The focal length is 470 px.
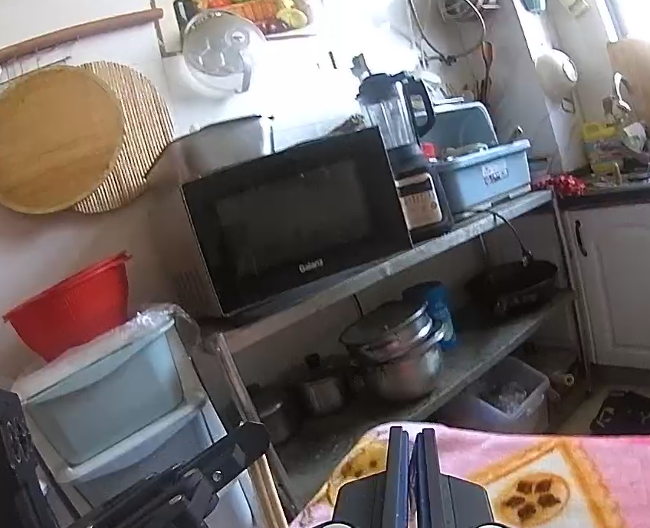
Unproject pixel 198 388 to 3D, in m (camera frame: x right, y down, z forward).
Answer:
(-0.249, 0.230, 0.859)

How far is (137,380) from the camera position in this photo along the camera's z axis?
2.465 ft

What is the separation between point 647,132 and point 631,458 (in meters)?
1.52

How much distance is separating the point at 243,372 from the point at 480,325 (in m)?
0.73

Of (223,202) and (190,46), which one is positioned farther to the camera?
(190,46)

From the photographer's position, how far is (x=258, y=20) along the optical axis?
1.31 metres

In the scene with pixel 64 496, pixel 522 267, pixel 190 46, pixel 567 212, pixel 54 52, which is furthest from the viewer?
pixel 522 267

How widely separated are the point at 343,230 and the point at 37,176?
2.384 ft

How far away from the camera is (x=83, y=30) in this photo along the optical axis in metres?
1.01

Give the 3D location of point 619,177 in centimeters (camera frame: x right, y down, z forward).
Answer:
(91.8, -30.8, 127.5)

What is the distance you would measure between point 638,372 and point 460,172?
0.95 metres

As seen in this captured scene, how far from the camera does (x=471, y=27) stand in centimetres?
162.2

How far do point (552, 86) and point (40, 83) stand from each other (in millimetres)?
1702

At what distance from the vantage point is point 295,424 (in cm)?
113.5

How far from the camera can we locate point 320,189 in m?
0.87

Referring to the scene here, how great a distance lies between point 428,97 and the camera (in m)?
1.14

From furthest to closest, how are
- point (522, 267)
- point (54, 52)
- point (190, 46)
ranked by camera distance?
point (522, 267) → point (190, 46) → point (54, 52)

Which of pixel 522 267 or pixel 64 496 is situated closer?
pixel 64 496

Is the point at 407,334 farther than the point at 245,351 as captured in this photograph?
No

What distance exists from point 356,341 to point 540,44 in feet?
4.65

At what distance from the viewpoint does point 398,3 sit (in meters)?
1.60

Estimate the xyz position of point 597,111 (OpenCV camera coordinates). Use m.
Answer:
(1.085, -0.675, 1.645)

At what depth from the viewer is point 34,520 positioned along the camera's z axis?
136mm
